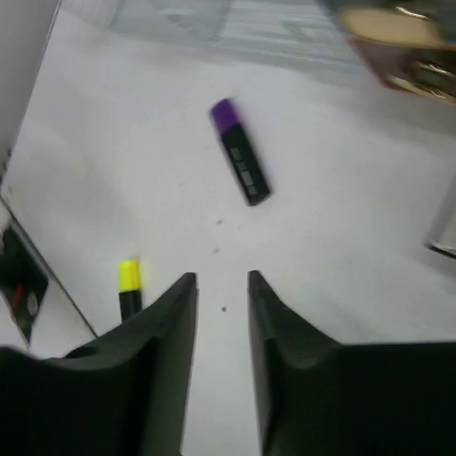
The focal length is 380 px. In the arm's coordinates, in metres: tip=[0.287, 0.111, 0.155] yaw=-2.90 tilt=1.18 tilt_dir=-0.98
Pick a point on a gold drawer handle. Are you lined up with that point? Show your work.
Gold drawer handle: pixel (449, 99)
Going straight down, the gripper lands at: (364, 285)
Gap right in the picture ≈ 0.065 m
Gap up in the picture ≈ 0.114 m
Picture right, in the arm's axes = (cos(yaw), sin(yaw)) = (cos(-2.90), sin(-2.90)) = (-0.971, -0.239)
Picture up, in the arm's axes = (-sin(yaw), cos(yaw)) = (0.239, -0.971)
Move = gap right × picture right + gap up × picture up = 0.065 × (-0.971, -0.239) + 0.114 × (0.239, -0.971) = (-0.036, -0.126) m
Goal = tip + move = (0.287, 0.111) + (-0.036, -0.126) = (0.251, -0.015) m
Length of the move = √((-0.036)² + (-0.126)²) = 0.131 m
Lined up (within 0.02 m)? 0.131 ≥ 0.02, so no
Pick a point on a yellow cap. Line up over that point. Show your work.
Yellow cap: pixel (129, 279)
Going straight down, the gripper lands at: (364, 285)
Gap right in the picture ≈ -0.254 m
Gap up in the picture ≈ 0.013 m
Picture right, in the arm's axes = (cos(yaw), sin(yaw)) = (cos(-2.90), sin(-2.90)) = (-0.971, -0.239)
Picture up, in the arm's axes = (-sin(yaw), cos(yaw)) = (0.239, -0.971)
Move = gap right × picture right + gap up × picture up = -0.254 × (-0.971, -0.239) + 0.013 × (0.239, -0.971) = (0.250, 0.048) m
Goal = tip + move = (0.287, 0.111) + (0.250, 0.048) = (0.537, 0.159) m
Length of the move = √(0.250² + 0.048²) = 0.255 m
Already lined up (within 0.02 m)? 0.255 ≥ 0.02, so no
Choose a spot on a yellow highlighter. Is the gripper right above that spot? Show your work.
Yellow highlighter: pixel (131, 304)
Going straight down, the gripper lands at: (364, 285)
Gap right in the picture ≈ -0.249 m
Gap up in the picture ≈ -0.013 m
Picture right, in the arm's axes = (cos(yaw), sin(yaw)) = (cos(-2.90), sin(-2.90)) = (-0.971, -0.239)
Picture up, in the arm's axes = (-sin(yaw), cos(yaw)) = (0.239, -0.971)
Move = gap right × picture right + gap up × picture up = -0.249 × (-0.971, -0.239) + (-0.013) × (0.239, -0.971) = (0.239, 0.072) m
Goal = tip + move = (0.287, 0.111) + (0.239, 0.072) = (0.526, 0.183) m
Length of the move = √(0.239² + 0.072²) = 0.250 m
Lined up (within 0.02 m)? 0.250 ≥ 0.02, so no
